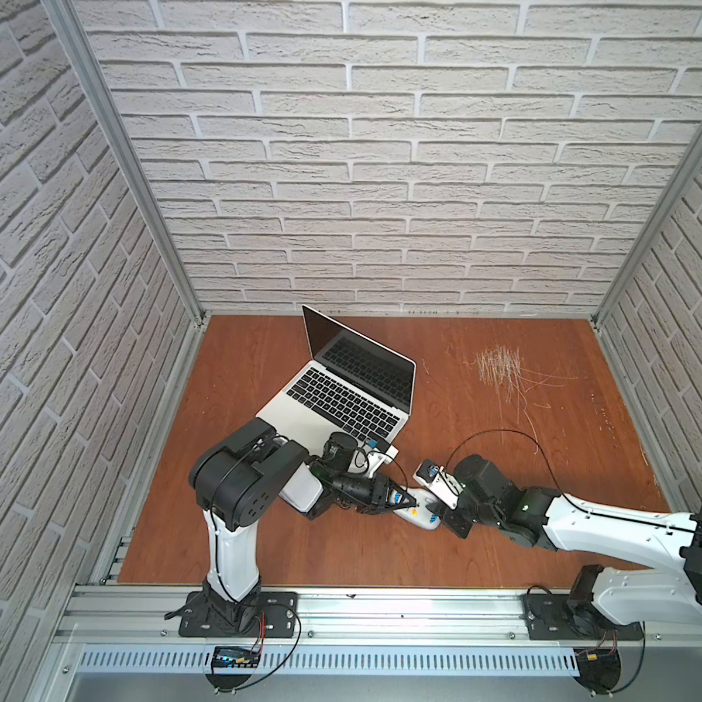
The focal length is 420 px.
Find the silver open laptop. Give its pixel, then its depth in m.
(354, 384), 1.067 m
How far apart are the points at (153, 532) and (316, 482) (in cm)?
39.5
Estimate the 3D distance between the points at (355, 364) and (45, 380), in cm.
63.9
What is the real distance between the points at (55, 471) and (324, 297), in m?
0.740
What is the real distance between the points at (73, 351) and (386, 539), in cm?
67.9
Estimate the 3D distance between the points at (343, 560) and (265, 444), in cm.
35.8
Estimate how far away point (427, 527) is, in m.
0.841
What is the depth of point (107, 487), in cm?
87.7
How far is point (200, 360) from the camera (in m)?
1.127
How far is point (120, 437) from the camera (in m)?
0.914
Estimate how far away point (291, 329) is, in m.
1.202
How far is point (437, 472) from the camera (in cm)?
73.9
